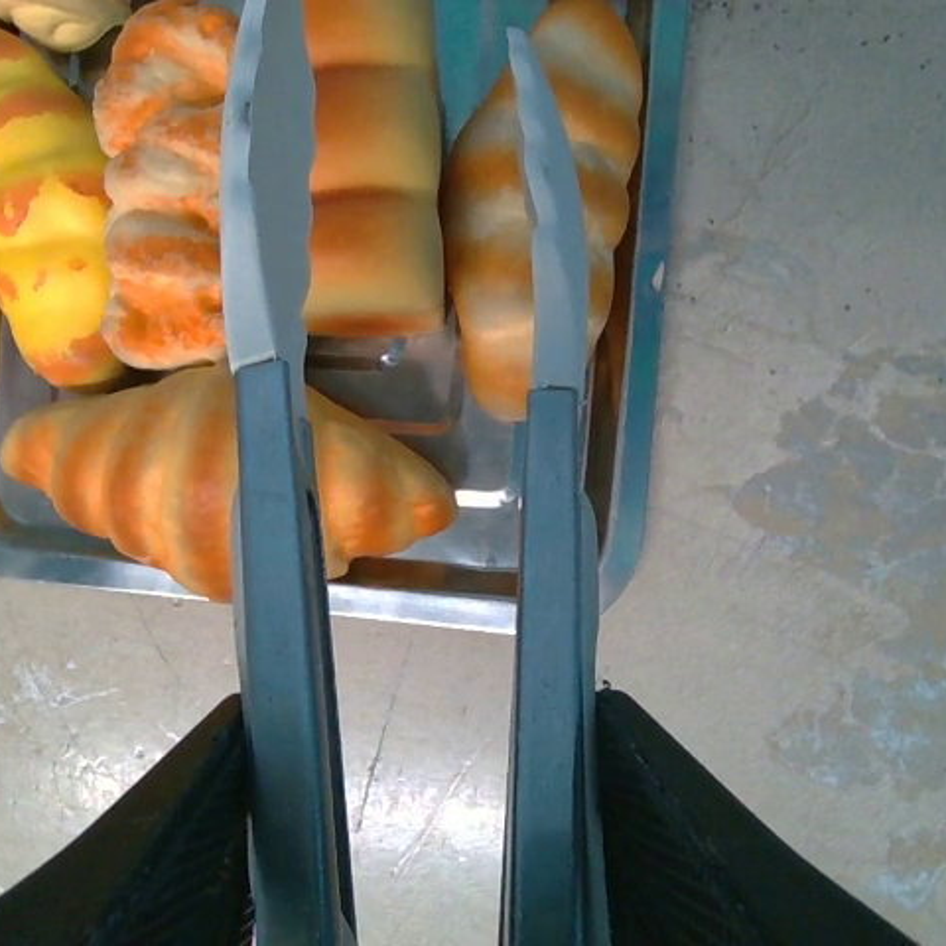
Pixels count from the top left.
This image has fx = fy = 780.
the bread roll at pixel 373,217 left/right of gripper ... Left
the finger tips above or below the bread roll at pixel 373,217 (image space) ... Below
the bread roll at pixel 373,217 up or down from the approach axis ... Up
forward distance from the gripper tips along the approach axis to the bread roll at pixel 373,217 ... 137 mm
